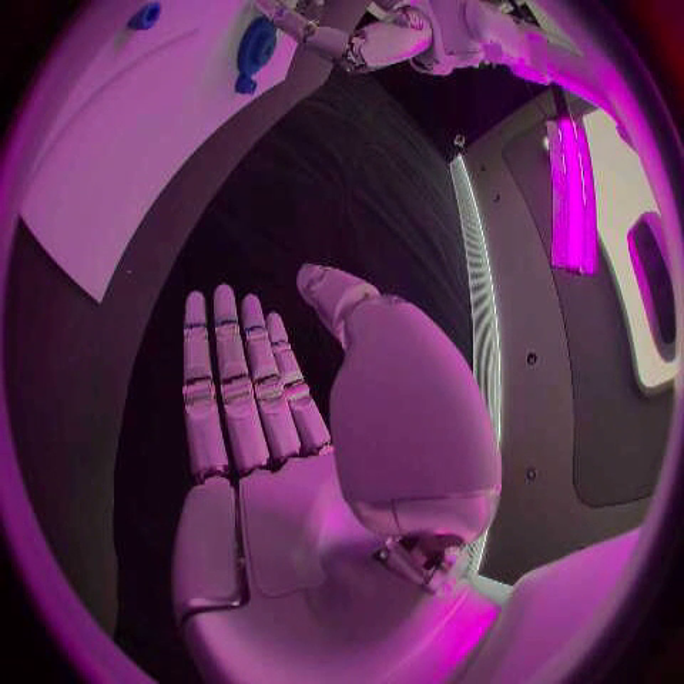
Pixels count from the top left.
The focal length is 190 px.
The depth at the surface at (453,184) is six feet.
The camera is separated from the surface at (451,161) by six feet.
Relative to the camera, the surface at (449,321) sits at a depth of four feet.
Straight-line distance, the surface at (453,184) to the surface at (449,321): five feet.
